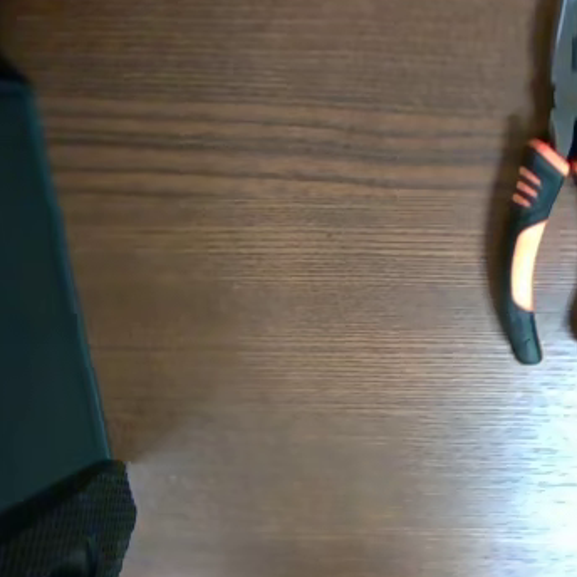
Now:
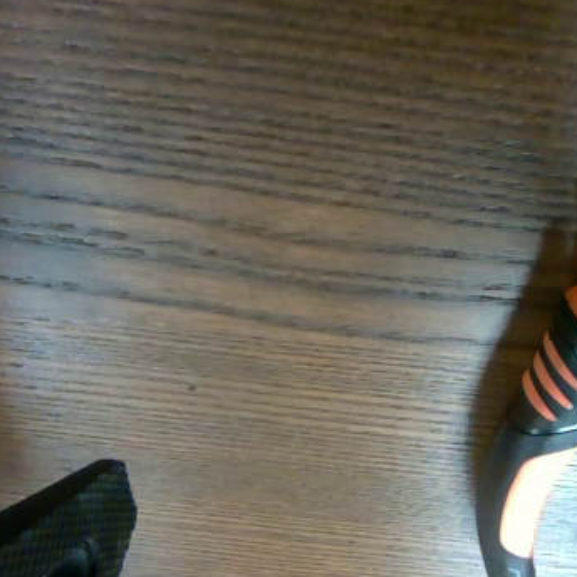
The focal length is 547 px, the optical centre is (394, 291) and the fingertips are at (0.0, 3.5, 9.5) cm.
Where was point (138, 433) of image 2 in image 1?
[294, 274]
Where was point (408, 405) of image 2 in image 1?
[451, 232]
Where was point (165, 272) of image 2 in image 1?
[320, 160]
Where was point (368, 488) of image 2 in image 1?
[430, 300]
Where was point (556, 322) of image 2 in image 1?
[523, 159]
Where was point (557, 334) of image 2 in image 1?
[525, 162]
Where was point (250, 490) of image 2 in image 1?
[359, 311]
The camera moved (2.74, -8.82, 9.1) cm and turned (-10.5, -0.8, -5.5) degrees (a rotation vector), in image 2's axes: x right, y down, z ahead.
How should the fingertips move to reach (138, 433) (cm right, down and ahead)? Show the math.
Same point in image 1: (294, 274)
Lens distortion: small
Corrected for the turn = (294, 274) rotated by (10.5, 0.8, 5.5) degrees = (307, 163)
Shift in y = 163 - 433 = -270 px
Pixels from centre = 163 - 291 = -128 px
Depth = (focal length * move down - pixels from centre * move ahead) / shift = (547 * (-8.82) - (-128) * 9.1) / (-270) = (-4824.54 - (-1164.8)) / (-270) = -3659.74 / (-270) = 13.6 cm
Right of the camera = (x - centre x) * depth / focal length = (138 - 394) * 13.6 / 547 = -6.4 cm
Down from the camera = (y - centre y) * depth / focal length = (433 - 291) * 13.6 / 547 = 3.5 cm
From the fingertips = (right, down, depth) - fingertips = (-6.4, 3.5, 13.6) - (0.0, 3.5, 9.5) = (-6.4, 0.0, 4.1) cm
Would closing now pinch that exact spot? no
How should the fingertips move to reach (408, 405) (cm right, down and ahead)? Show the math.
Same point in image 1: (451, 232)
Lens distortion: small
Corrected for the turn = (451, 232) rotated by (10.5, 0.8, 5.5) degrees = (472, 134)
Shift in y = 134 - 405 = -271 px
Pixels from centre = 134 - 291 = -157 px
Depth = (focal length * move down - pixels from centre * move ahead) / shift = (547 * (-8.82) - (-157) * 9.1) / (-271) = (-4824.54 - (-1428.7)) / (-271) = -3395.84 / (-271) = 12.5 cm
Right of the camera = (x - centre x) * depth / focal length = (408 - 394) * 12.5 / 547 = 0.3 cm
Down from the camera = (y - centre y) * depth / focal length = (405 - 291) * 12.5 / 547 = 2.6 cm
From the fingertips = (right, down, depth) - fingertips = (0.3, 2.6, 12.5) - (0.0, 3.5, 9.5) = (0.3, -0.9, 3.0) cm
Would closing now pinch that exact spot? no
